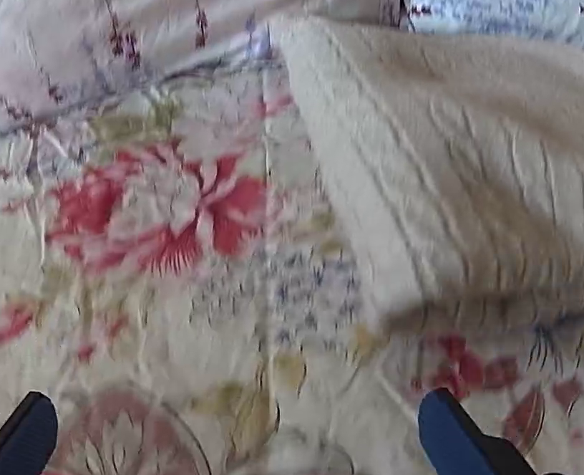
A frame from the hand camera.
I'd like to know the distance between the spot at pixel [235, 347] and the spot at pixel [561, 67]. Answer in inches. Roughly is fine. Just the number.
10
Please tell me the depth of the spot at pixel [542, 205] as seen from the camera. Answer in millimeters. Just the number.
151
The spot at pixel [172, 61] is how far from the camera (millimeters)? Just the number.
300
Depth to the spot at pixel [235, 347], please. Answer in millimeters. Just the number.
168
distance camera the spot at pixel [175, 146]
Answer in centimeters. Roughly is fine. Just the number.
27
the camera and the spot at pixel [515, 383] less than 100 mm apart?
no
